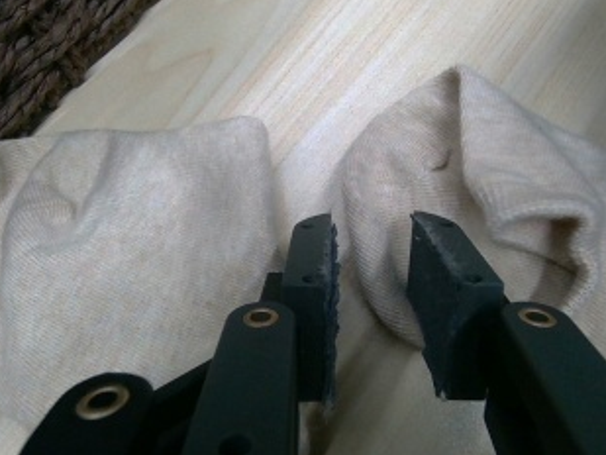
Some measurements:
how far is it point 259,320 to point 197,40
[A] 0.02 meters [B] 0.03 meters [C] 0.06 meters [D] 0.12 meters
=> D
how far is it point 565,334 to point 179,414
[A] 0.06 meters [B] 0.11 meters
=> A
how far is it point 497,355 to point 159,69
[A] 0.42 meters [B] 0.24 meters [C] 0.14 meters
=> C
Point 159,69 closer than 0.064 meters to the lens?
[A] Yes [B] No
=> B
